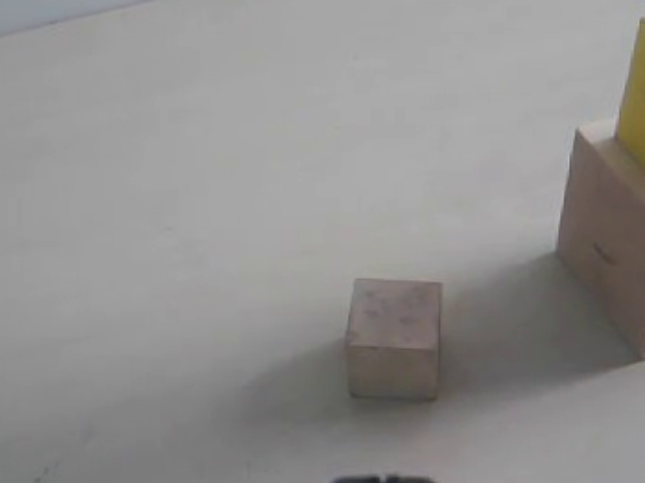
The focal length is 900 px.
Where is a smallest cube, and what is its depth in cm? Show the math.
Position in the image: (395, 316)
Opposite edges: (391, 399), (394, 281)
Span in pixels = √((394 − 391)² + (399 − 281)²) = 118 px
True span ≈ 5.3 cm
Depth = focal length × true span / span in pixels = 900 × 5.3 / 118 = 40.4 cm
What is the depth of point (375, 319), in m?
0.394
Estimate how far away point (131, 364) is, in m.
0.432
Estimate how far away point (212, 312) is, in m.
0.451
